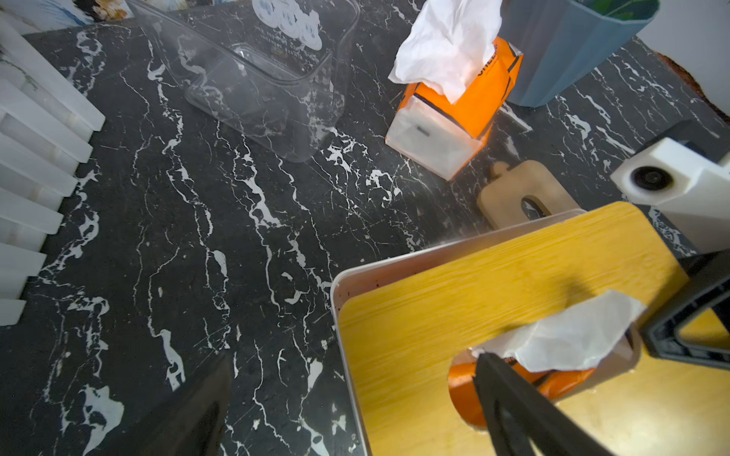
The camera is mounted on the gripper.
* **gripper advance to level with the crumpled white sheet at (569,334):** 0.04 m
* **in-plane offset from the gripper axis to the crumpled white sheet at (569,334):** 0.12 m right and 0.03 m down
